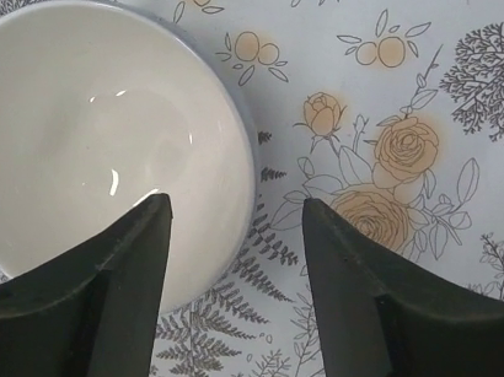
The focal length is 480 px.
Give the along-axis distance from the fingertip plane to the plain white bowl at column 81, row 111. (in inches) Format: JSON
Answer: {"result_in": 3.1}
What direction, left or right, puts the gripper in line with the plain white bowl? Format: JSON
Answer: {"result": "left"}
